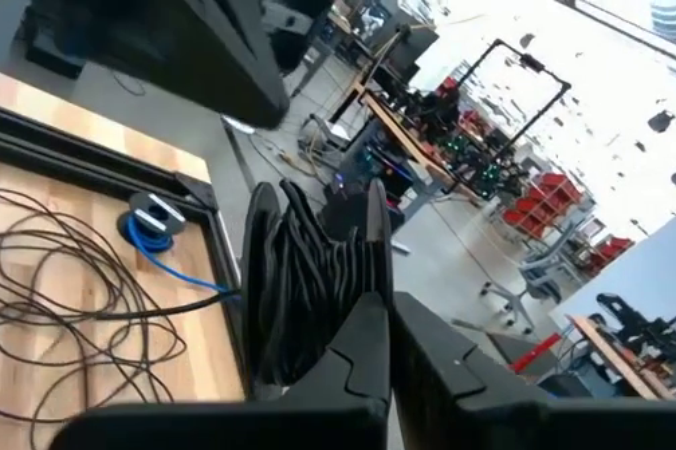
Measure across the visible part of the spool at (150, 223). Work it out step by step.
Actual size: about 5.4 cm
Opposite edges: (129, 210), (172, 237)
Apparent size = sqrt((172 - 129)^2 + (237 - 210)^2) = 51 px
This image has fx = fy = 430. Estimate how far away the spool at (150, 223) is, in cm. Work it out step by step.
Distance from the camera = focal length * actual size / apparent size = 430 * 5.4 / 51 = 45.5 cm
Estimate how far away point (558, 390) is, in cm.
227.6
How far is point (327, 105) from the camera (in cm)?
457.1
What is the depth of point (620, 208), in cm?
470.7
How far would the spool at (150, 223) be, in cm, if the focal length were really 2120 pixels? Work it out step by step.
Distance from the camera = focal length * actual size / apparent size = 2120 * 5.4 / 51 = 224.5 cm
